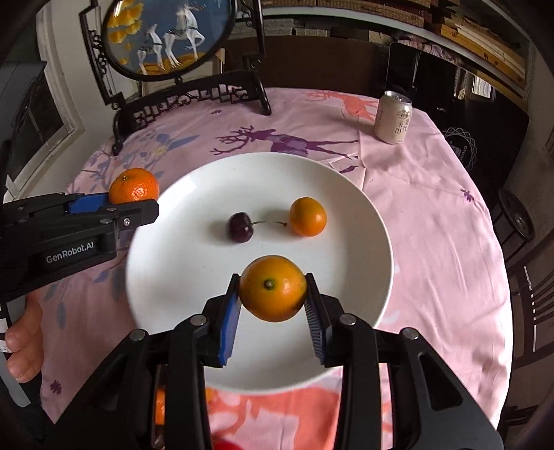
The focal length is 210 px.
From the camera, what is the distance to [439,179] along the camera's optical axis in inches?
10.19

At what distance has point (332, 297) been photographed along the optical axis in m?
0.09

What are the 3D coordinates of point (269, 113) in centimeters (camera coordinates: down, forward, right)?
(-23.8, 40.3, -1.0)

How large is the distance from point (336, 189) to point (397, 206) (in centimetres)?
8.8

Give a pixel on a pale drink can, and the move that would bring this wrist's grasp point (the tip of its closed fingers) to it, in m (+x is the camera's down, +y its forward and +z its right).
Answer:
(393,117), offset (-0.222, 0.159, 0.202)

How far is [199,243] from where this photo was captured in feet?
0.71

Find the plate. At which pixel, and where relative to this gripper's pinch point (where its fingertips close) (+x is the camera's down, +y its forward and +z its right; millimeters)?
(180, 256), offset (-5, 80, -101)

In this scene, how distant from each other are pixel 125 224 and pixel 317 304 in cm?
12.0

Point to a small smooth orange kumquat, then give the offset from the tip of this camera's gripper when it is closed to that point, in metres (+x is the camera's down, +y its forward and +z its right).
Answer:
[307, 216], offset (-0.046, 0.070, 0.030)

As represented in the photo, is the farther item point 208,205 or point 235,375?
point 208,205

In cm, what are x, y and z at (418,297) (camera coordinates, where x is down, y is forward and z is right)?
(7.1, 16.9, 14.4)

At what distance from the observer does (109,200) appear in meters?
0.13

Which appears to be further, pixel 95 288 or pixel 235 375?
pixel 95 288

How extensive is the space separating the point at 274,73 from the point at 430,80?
2144mm

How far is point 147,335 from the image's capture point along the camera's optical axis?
6.2 centimetres

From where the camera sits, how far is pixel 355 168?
10.68 inches

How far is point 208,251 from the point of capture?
0.697 feet

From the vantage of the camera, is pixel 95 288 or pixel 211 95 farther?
pixel 211 95

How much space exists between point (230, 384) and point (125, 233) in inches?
9.18

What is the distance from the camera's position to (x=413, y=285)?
0.582 ft
